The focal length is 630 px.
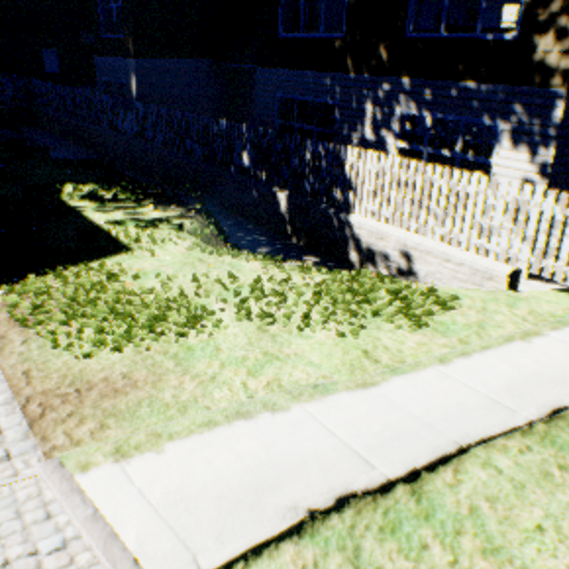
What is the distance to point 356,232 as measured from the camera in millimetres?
12670

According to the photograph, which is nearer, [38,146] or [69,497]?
[69,497]

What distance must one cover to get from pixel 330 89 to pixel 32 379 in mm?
12679

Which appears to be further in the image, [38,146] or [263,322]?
[38,146]

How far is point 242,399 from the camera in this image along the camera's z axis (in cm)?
588

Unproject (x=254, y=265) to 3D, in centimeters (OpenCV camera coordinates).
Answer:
(-53, -26, 996)

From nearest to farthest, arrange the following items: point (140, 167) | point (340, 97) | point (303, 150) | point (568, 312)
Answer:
point (568, 312), point (303, 150), point (340, 97), point (140, 167)

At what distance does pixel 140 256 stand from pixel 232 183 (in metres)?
6.97

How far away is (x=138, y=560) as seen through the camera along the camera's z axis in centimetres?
377

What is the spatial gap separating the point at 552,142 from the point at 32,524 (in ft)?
35.8

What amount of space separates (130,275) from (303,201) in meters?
5.88

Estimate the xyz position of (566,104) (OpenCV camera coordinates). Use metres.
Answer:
(4.86, -3.09, 11.61)

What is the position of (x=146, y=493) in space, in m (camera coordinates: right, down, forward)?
(-1.01, 1.52, 4.38)

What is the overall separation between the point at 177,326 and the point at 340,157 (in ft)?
22.3

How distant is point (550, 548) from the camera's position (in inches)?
163

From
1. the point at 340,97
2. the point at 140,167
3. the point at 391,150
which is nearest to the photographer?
the point at 391,150

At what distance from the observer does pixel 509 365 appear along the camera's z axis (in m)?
6.63

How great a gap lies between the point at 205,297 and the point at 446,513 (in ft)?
15.4

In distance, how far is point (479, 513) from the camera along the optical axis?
174 inches

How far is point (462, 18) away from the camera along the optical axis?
32.8m

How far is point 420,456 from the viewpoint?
501 centimetres

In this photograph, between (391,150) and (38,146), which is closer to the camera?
(391,150)

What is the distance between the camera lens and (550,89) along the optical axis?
11719 millimetres
